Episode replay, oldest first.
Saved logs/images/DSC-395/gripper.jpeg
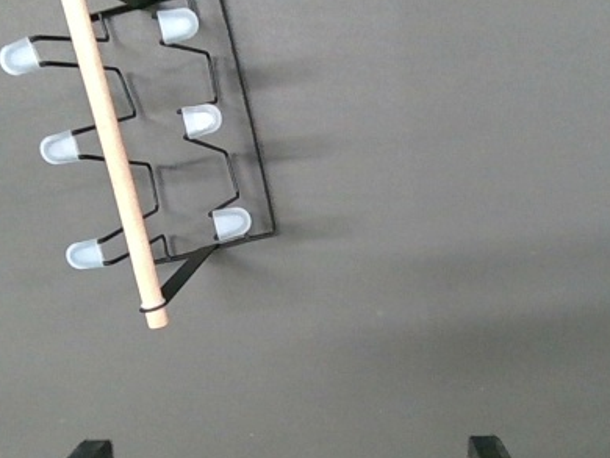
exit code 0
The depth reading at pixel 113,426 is 619 millimetres.
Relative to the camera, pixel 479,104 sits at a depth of 542 millimetres.
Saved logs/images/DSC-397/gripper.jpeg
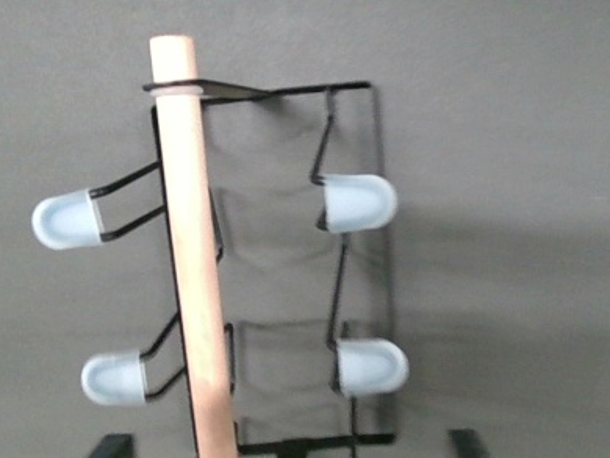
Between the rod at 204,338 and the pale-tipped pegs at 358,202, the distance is 71 millimetres.
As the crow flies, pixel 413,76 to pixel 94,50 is 190 millimetres.
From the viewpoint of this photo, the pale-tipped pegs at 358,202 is 214 millimetres away.
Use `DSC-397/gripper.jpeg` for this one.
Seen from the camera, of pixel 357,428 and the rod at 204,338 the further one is pixel 357,428.
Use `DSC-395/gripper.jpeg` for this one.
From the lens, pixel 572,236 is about 560 millimetres away.
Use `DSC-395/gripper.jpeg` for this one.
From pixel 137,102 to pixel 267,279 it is 202 millimetres.
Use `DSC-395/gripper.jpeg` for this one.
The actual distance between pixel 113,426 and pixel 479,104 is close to 478 millimetres.
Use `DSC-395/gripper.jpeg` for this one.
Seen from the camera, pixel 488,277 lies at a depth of 571 millimetres.
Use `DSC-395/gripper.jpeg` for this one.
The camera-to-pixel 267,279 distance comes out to 582 millimetres.
